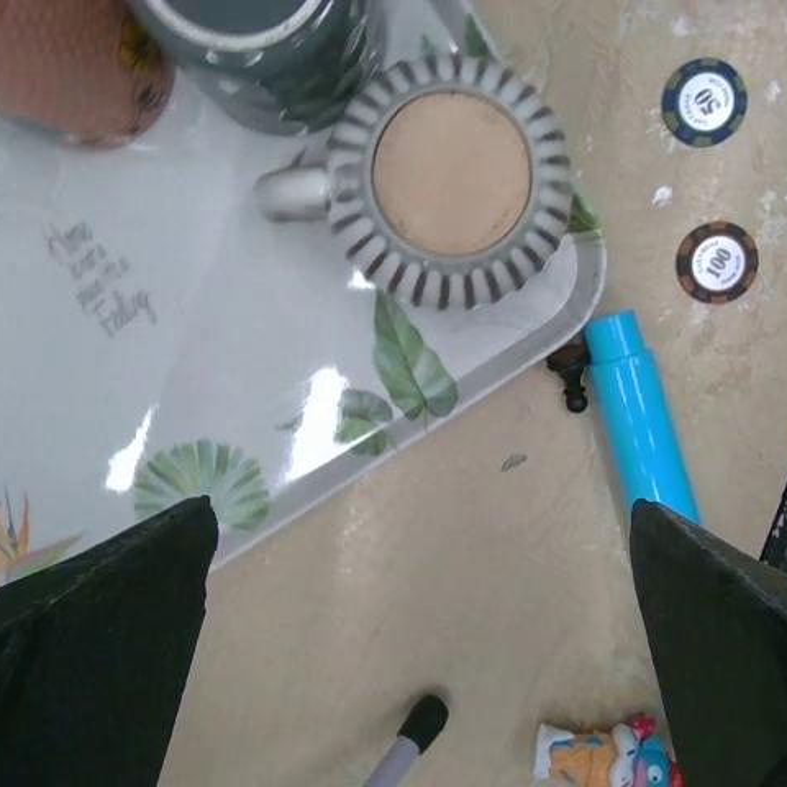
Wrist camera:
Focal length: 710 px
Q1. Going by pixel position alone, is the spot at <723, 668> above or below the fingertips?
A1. Below.

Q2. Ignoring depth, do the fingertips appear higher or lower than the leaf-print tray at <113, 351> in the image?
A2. Lower.

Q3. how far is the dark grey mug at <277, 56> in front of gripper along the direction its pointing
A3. 6.7 inches.

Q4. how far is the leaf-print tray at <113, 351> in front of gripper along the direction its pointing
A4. 6.5 inches.

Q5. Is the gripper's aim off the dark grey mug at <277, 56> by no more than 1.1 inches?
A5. Nope.

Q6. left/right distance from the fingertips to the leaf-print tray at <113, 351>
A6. Left 6.3 inches.

